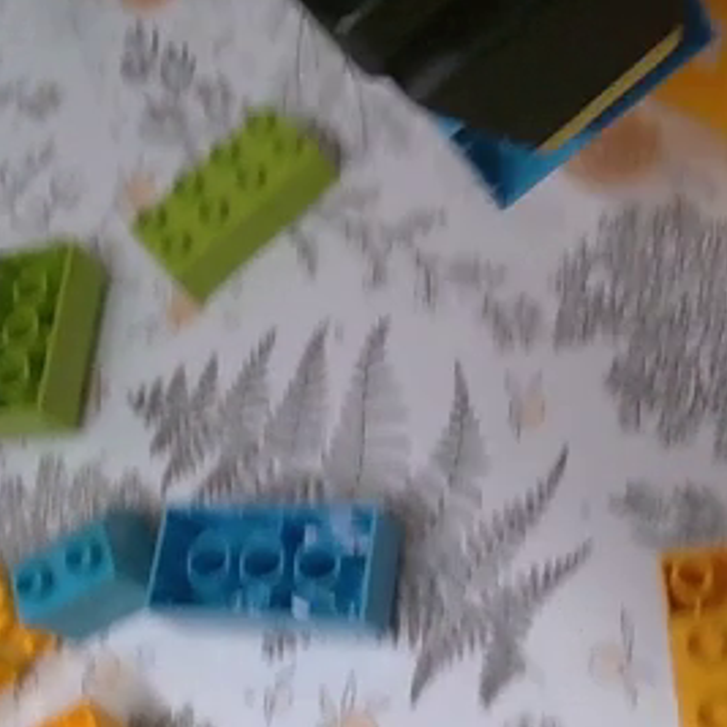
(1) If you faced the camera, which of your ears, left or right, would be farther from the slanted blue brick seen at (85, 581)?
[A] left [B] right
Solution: A
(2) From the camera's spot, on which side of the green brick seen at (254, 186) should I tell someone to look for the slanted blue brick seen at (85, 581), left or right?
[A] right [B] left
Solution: B
